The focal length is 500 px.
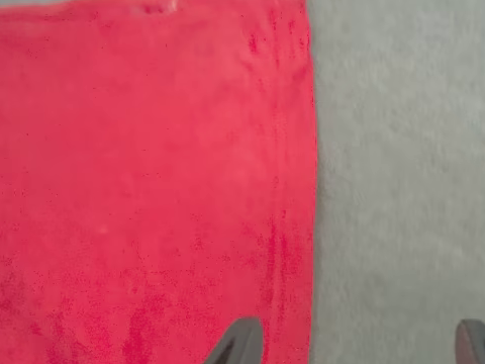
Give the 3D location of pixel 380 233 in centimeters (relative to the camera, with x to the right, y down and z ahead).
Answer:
(5.9, 2.1, 21.3)

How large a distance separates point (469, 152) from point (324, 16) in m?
0.10

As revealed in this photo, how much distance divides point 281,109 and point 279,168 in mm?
30

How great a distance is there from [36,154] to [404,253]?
166mm

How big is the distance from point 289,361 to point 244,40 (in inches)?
6.11

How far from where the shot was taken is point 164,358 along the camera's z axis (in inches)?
7.70

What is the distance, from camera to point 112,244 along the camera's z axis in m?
0.22

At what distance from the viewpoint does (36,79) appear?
0.27 meters

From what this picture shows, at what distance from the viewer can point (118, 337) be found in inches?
7.95

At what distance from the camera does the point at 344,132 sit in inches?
9.39

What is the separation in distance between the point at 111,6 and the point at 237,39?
0.222 feet

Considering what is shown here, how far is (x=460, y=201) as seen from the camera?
21.5 cm

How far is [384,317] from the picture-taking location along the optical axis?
195 mm

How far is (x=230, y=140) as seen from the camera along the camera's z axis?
23.7cm

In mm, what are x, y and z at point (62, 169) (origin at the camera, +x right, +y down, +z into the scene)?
(-76, -4, 242)

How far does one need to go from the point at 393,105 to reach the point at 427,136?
23 mm

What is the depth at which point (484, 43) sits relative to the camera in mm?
259

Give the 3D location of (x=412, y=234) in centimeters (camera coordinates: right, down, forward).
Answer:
(7.4, 2.1, 21.0)
